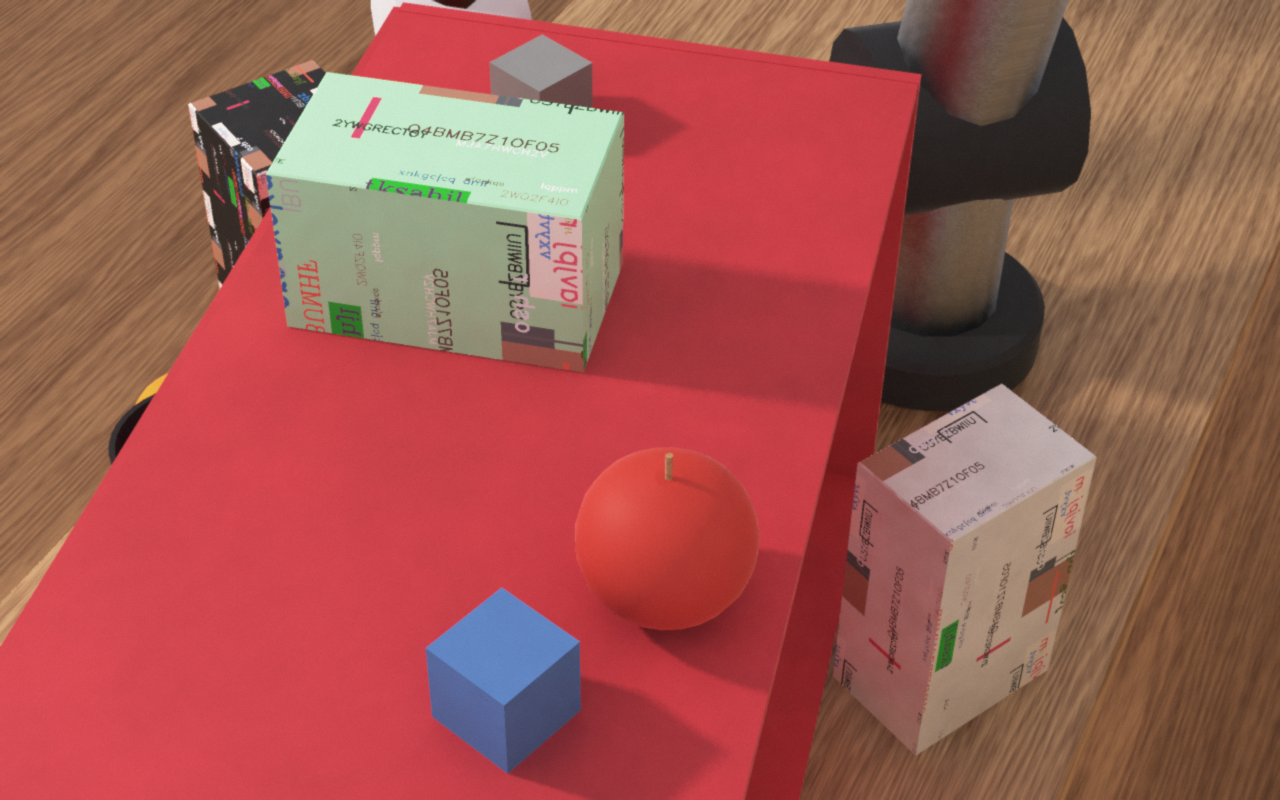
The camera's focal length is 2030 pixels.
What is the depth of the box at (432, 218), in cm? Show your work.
Actual size ≈ 14.1 cm
Opposite edges: (269, 197), (622, 244)
Size in the image = √((622 − 269)² + (244 − 197)²) = 356 px
Depth = focal length × actual size ÷ size in the image = 2030 × 14.1 ÷ 356 = 80.4 cm
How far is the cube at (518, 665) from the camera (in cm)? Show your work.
Actual size ≈ 5.0 cm
Opposite edges: (447, 727), (560, 629)
Size in the image = √((560 − 447)² + (727 − 629)²) = 150 px
Depth = focal length × actual size ÷ size in the image = 2030 × 5.0 ÷ 150 = 67.7 cm
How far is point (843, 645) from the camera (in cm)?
99.2
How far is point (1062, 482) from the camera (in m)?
0.910
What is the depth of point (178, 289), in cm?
247.2
